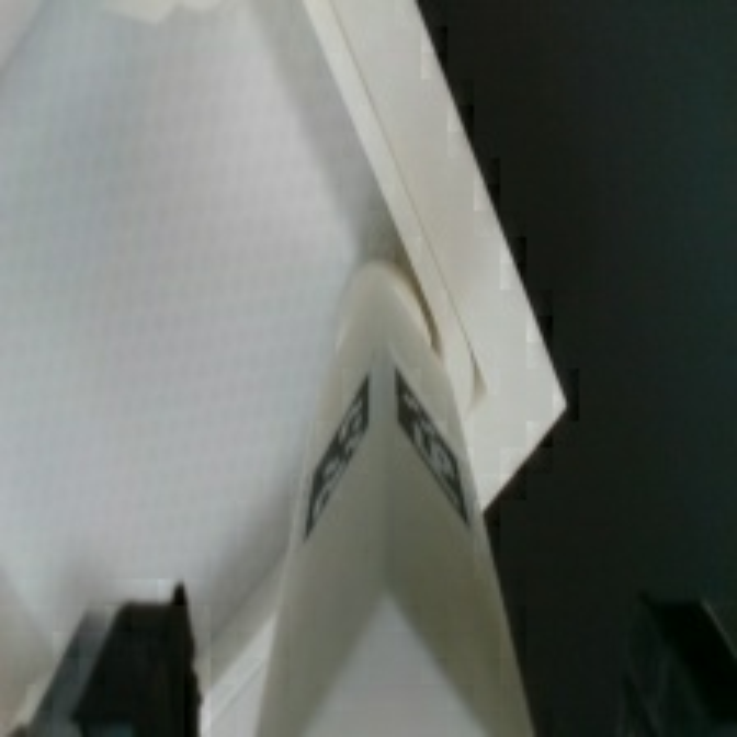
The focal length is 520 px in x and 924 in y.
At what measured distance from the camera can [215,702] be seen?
19.5 cm

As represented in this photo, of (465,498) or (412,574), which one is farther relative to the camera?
(465,498)

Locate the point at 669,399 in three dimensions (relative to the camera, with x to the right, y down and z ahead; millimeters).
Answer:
(120, 8, 213)

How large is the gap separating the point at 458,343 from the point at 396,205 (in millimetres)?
34

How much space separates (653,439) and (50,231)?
0.239 meters

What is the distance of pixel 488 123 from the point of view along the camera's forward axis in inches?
7.55

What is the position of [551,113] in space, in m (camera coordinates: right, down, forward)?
(0.065, -0.052, 0.192)

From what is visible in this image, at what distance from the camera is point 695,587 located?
0.227 metres

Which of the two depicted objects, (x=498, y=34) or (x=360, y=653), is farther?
(x=498, y=34)

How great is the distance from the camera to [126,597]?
21.5 cm

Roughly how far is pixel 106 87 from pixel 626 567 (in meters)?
0.231

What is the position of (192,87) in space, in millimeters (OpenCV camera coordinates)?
(-64, -55, 184)

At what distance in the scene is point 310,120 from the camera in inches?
7.41

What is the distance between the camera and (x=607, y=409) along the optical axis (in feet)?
0.696

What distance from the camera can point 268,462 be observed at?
20.8cm

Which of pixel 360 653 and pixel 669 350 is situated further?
pixel 669 350

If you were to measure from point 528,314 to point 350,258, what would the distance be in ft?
0.217

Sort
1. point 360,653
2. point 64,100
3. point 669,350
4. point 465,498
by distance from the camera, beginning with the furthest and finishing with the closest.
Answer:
point 669,350 → point 64,100 → point 465,498 → point 360,653

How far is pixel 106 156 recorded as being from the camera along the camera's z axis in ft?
0.614

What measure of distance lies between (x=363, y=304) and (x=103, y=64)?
10.5 centimetres

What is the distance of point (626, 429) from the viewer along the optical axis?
21.4cm

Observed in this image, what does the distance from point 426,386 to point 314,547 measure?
0.047m

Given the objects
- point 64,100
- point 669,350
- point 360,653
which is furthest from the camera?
point 669,350
